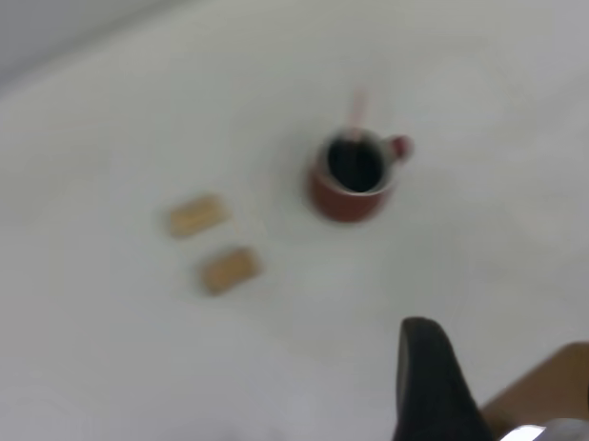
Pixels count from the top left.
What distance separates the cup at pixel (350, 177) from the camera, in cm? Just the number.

63.2

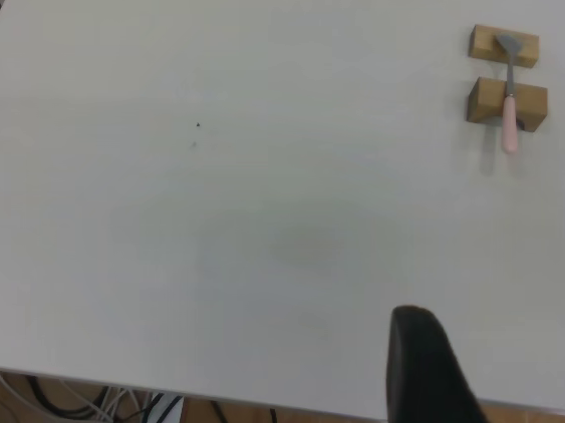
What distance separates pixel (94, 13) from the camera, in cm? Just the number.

60.1

